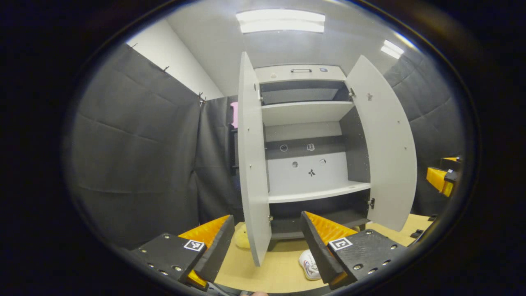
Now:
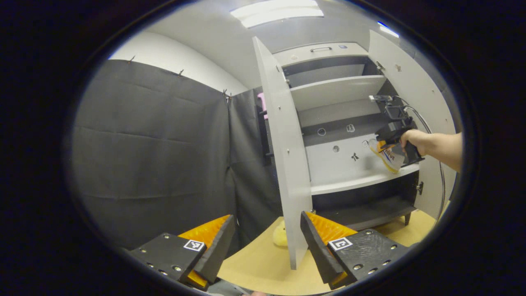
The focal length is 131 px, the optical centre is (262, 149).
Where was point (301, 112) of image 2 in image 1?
[268, 128]
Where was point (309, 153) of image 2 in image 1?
[269, 166]
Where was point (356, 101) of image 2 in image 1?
[321, 123]
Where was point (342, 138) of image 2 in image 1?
[302, 155]
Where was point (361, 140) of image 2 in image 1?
[319, 159]
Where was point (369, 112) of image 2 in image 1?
[331, 134]
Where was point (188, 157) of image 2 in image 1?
[156, 156]
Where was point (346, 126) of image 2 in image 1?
[307, 144]
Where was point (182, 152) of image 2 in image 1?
[151, 150]
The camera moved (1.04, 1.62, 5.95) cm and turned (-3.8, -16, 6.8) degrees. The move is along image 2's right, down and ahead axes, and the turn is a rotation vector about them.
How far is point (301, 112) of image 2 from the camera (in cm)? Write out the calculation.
Match in image 1: (268, 128)
Lens distortion: too large to triangulate
Estimated depth ≈ 71.0 cm
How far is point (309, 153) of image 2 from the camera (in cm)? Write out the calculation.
Match in image 1: (269, 166)
Lens distortion: small
With the camera's turn undone = (269, 166) rotated by (3.8, 16, -6.8) degrees = (309, 155)
Shift in y = 155 − 153 = 2 px, too small to triangulate
Estimated depth ≈ 67.0 cm
